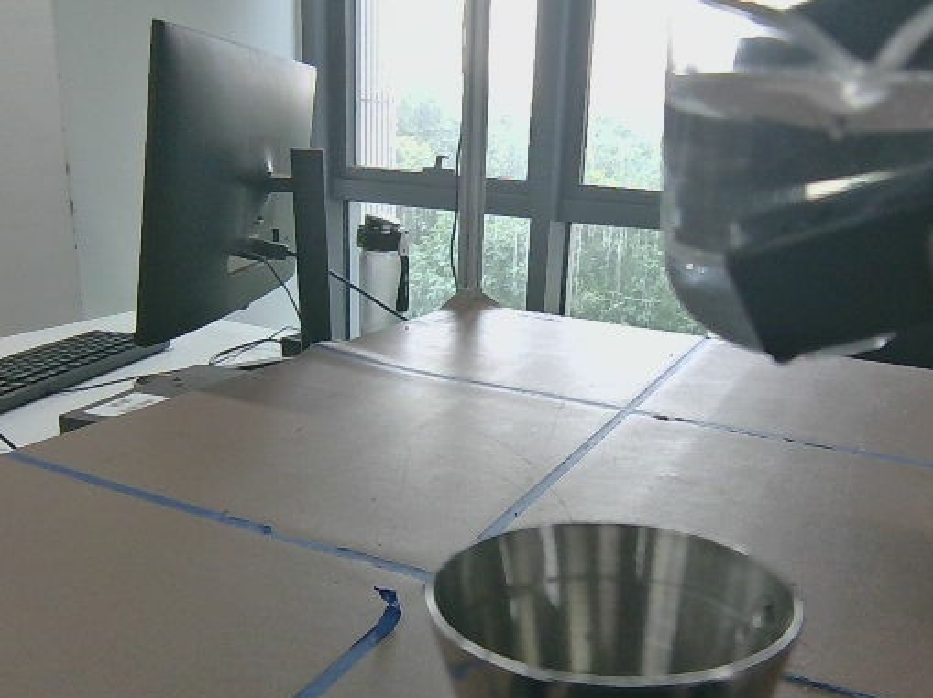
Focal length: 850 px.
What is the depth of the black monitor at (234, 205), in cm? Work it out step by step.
Real size ≈ 31.1 cm
Edges: (233, 309), (236, 44)
Apparent size = √((236 - 233)² + (309 - 44)²) = 265 px
Depth = focal length × real size / apparent size = 850 × 31.1 / 265 = 99.8 cm
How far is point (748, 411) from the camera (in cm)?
91.3
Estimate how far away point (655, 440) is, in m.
0.808
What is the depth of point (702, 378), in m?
1.031
